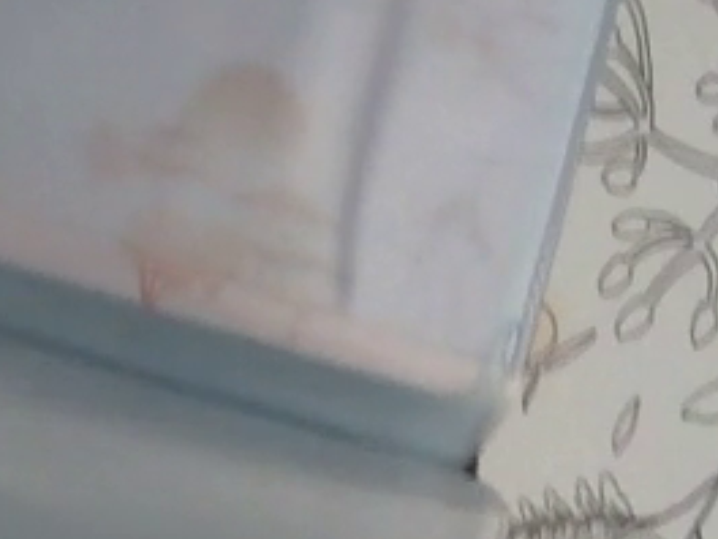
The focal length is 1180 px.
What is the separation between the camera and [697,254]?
14.7cm

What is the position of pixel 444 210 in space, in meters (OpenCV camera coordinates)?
(0.008, -0.006, 0.129)

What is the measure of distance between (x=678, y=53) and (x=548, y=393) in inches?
1.72

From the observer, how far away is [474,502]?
13.2cm

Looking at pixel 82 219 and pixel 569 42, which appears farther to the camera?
pixel 569 42

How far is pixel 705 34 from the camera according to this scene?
0.151 meters

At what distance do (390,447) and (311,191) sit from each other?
0.094 ft

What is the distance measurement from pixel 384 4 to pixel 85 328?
0.154 feet

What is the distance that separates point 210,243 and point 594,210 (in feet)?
0.156

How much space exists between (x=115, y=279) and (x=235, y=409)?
0.019 metres

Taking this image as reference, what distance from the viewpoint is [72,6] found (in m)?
0.115

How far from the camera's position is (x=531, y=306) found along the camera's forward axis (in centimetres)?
13.4

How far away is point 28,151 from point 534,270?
0.185 feet

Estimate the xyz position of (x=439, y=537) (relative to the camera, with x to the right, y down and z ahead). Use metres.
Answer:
(0.008, 0.029, 0.129)

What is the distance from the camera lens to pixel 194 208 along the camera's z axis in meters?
0.118

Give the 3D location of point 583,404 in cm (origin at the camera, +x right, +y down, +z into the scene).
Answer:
(2.4, 1.5, 13.9)

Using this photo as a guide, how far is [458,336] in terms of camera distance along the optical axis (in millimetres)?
130

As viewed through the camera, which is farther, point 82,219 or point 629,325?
point 629,325

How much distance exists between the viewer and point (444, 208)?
12.9 cm

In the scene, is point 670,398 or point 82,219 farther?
point 670,398

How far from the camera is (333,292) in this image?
12.4 cm
